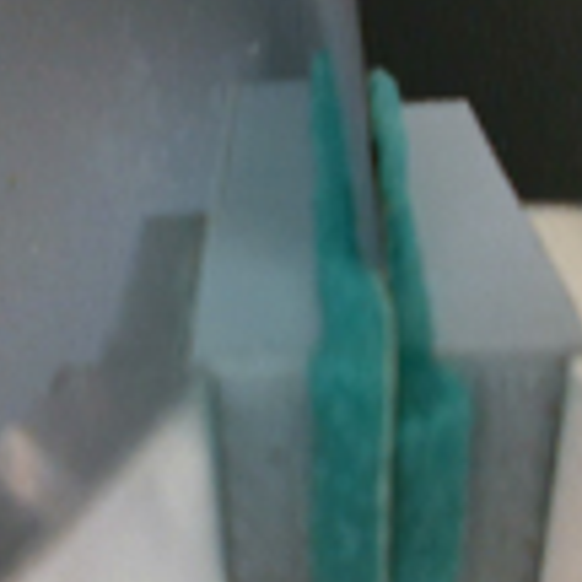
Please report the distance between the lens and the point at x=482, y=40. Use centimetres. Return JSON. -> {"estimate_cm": 20.3}
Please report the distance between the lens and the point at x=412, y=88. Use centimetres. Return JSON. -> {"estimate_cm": 20.8}
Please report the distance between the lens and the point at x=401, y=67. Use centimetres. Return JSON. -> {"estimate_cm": 20.6}
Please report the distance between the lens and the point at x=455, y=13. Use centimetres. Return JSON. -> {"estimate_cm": 20.1}
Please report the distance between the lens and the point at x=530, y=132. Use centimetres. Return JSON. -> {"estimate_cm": 21.2}
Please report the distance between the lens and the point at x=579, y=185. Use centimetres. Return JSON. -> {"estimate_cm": 21.7}
